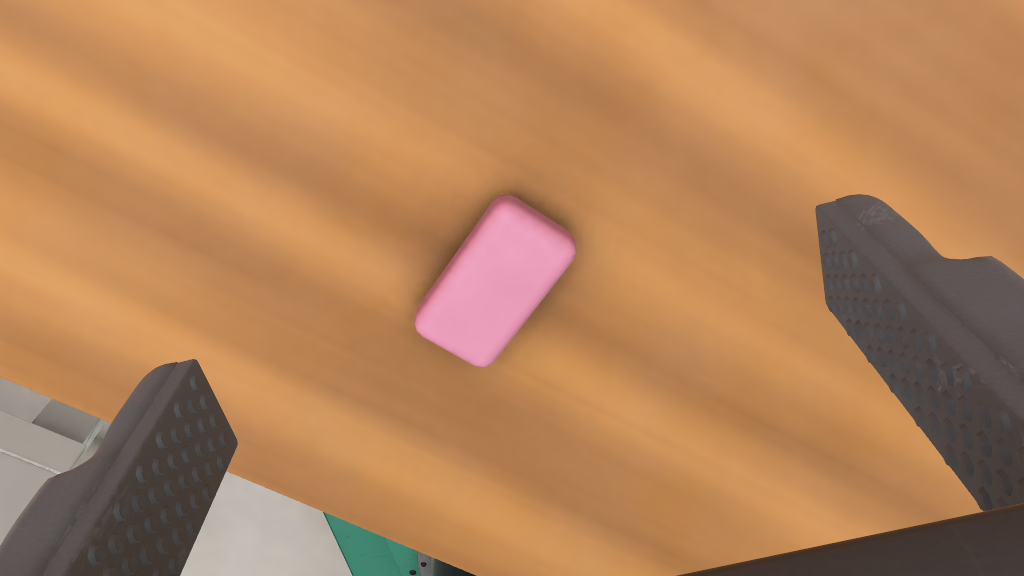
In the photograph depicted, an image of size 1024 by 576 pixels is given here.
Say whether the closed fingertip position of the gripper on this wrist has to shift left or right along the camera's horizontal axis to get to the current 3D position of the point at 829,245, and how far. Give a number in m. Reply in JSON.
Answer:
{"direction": "right", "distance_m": 0.053}

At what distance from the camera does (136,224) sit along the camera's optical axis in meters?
0.245

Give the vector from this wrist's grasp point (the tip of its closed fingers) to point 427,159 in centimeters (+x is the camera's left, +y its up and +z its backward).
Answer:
(2.3, 4.4, -8.6)

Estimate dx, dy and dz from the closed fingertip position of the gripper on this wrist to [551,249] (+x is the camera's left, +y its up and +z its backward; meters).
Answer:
(-0.012, 0.018, -0.084)

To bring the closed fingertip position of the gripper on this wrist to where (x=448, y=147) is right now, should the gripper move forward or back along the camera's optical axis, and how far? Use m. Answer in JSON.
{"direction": "forward", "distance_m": 0.085}

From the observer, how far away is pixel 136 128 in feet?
0.764

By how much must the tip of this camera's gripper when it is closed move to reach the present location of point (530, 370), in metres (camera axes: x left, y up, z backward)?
(-0.006, -0.019, -0.118)

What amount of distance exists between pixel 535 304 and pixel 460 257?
0.026 m

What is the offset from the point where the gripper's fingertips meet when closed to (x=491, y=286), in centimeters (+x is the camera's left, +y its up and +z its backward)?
(0.5, 0.8, -8.9)

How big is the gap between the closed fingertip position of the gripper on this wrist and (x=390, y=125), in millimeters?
102

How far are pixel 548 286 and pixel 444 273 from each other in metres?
0.030

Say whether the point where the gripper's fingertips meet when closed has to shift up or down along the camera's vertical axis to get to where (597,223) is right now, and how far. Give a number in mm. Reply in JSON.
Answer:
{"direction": "up", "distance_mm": 27}

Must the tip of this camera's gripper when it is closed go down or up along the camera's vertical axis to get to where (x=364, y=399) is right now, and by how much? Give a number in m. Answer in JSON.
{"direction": "down", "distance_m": 0.028}

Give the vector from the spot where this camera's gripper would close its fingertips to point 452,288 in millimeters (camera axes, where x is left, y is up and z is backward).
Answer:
(16, 8, -89)

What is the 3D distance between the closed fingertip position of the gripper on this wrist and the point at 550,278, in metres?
0.090

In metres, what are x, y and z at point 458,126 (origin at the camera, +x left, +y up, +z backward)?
(0.015, 0.045, -0.234)

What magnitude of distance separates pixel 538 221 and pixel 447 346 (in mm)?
47

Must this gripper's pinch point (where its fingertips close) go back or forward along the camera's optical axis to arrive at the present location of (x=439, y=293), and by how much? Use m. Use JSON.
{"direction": "forward", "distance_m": 0.091}

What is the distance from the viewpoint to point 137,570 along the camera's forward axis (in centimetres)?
12.1

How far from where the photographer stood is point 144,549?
4.84 inches
